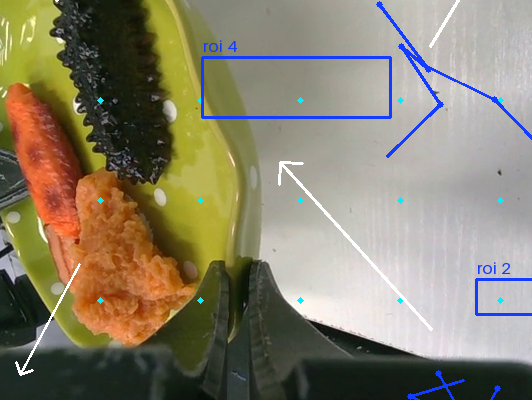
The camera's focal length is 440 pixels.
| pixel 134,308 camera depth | 157 mm |
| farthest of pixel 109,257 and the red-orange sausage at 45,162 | the red-orange sausage at 45,162 |
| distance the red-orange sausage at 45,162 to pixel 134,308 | 78 mm |
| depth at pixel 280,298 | 105 mm |
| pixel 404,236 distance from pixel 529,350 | 66 mm |
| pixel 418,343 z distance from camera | 214 mm |
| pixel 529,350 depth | 178 mm |
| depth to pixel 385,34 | 185 mm |
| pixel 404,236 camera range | 203 mm |
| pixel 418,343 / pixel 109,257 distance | 151 mm |
